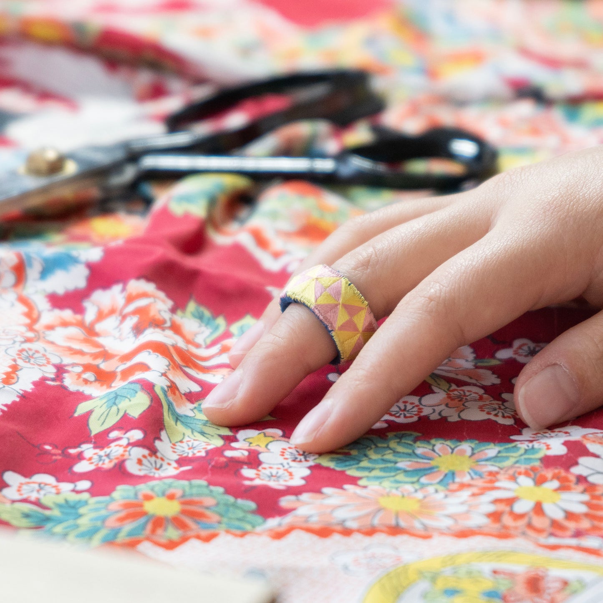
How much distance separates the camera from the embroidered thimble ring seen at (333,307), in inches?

9.0 in.

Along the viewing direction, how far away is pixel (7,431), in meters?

0.209 m.

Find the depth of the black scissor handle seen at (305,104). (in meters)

0.381 m.

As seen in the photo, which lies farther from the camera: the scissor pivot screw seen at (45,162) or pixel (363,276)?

The scissor pivot screw seen at (45,162).

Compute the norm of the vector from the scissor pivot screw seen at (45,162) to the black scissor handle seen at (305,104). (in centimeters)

11.1 cm.

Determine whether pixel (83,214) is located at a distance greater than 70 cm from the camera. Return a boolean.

False

